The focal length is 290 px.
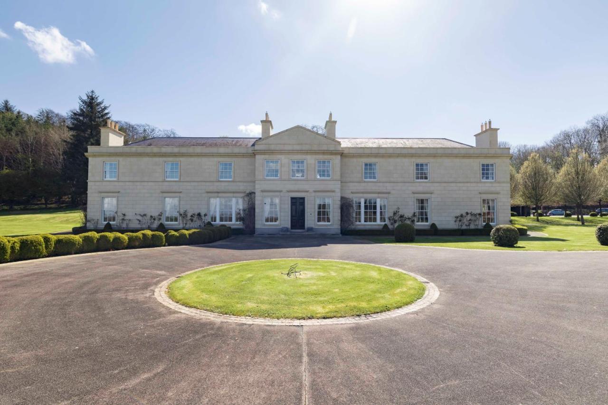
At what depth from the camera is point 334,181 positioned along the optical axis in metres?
26.3

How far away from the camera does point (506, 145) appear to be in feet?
238

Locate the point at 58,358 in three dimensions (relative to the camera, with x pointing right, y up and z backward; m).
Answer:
(-3.99, -2.53, -4.70)

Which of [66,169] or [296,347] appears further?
[66,169]

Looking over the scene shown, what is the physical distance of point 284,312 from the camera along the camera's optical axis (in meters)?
6.59

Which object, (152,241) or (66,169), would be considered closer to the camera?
(152,241)

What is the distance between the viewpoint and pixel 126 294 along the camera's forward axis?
26.7ft

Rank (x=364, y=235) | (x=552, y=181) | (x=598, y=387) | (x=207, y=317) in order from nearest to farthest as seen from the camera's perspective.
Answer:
(x=598, y=387) < (x=207, y=317) < (x=364, y=235) < (x=552, y=181)

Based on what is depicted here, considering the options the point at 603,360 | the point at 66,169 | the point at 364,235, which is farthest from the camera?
the point at 66,169

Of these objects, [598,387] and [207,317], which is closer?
[598,387]

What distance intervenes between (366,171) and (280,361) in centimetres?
2530

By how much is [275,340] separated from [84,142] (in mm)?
63117

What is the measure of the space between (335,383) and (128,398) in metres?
2.70

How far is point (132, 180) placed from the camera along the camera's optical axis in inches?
1089

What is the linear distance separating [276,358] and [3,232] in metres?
34.6

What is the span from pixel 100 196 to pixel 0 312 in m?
24.5

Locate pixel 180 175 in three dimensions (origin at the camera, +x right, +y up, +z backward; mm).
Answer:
(-11906, 2559, -27812)

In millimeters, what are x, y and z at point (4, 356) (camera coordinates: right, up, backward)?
(-4909, -2526, -4730)

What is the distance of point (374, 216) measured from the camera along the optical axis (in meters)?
27.9

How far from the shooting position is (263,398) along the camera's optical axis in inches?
146

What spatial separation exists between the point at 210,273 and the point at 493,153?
2914 centimetres

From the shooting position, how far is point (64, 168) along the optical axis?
51.2 m

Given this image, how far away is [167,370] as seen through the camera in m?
4.36
